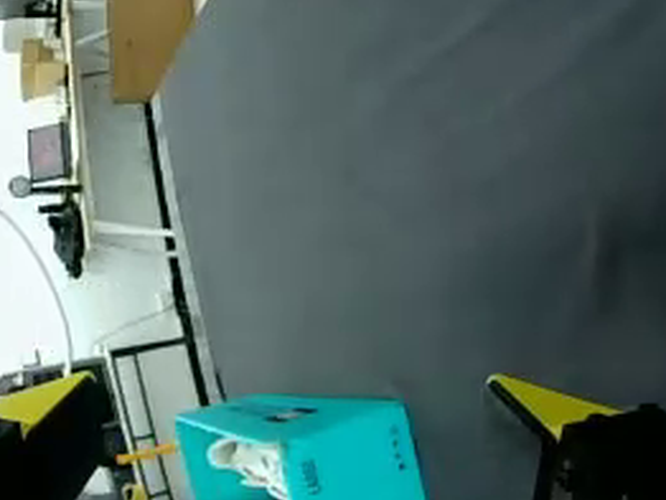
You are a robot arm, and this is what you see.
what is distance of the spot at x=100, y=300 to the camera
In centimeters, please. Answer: 310.9
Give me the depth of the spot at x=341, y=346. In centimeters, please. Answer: 65.4
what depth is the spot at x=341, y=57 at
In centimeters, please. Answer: 56.2
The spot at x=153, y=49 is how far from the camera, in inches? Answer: 108.4
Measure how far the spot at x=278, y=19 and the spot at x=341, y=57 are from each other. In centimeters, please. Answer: 15.9
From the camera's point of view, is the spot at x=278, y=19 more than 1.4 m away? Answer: no
